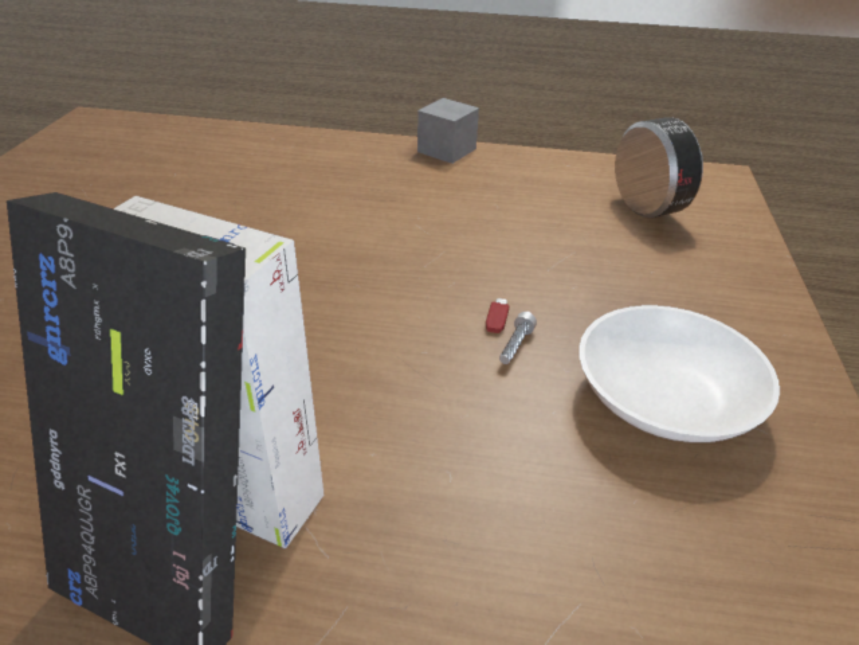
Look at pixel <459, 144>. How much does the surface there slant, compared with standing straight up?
0 degrees

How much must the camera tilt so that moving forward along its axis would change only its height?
52 degrees

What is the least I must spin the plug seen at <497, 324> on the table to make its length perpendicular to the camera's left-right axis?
13 degrees

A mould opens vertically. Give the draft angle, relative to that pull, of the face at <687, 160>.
33 degrees

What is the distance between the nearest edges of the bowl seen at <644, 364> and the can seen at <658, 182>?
0.153 metres

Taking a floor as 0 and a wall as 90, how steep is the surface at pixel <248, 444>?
90 degrees

